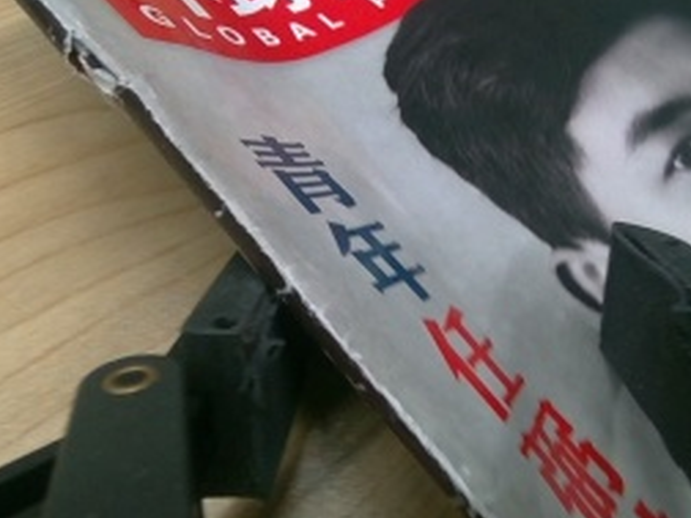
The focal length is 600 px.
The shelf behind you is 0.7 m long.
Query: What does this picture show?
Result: Black gripper fingers are at a worn, light grey magazine or similar printed item with Chinese characters and part of a person's face on it, over a pale wood-grain surface.
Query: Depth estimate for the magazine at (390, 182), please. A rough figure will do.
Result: approximately 0.10 m
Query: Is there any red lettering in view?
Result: Yes, there is.
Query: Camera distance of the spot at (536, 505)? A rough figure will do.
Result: approximately 0.07 m
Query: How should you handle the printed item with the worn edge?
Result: Grip it gently and keep it from bending so the worn edge doesn't tear further.
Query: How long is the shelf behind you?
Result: 0.7 m
